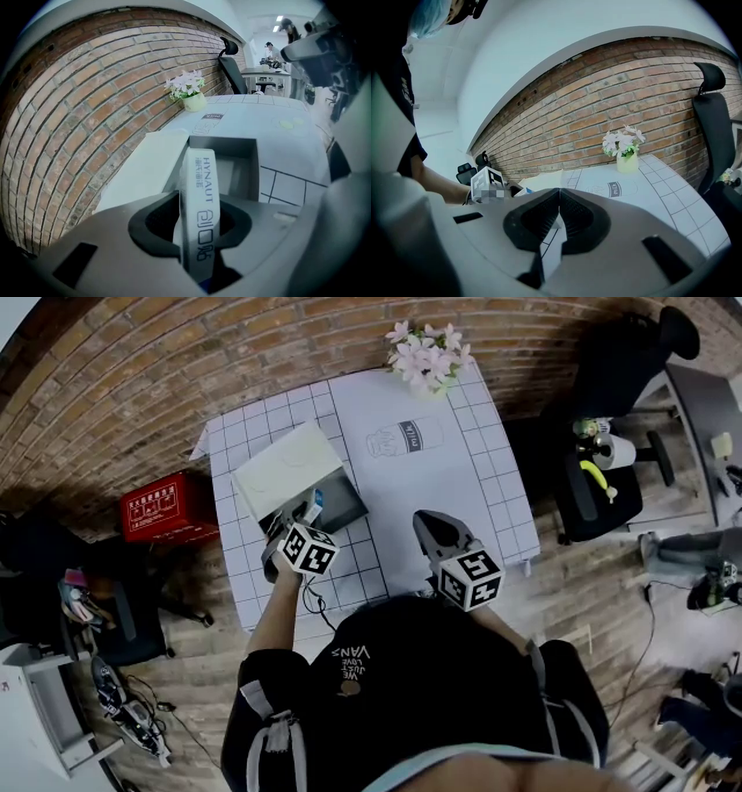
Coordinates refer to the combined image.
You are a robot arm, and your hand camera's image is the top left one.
- estimated depth of the open box at column 250, row 168: 14.2 cm
- which farther pixel column 260, row 135 vs pixel column 258, row 166: pixel column 260, row 135
- line length the open box at column 250, row 168 to pixel column 178, row 84: 38.0 cm
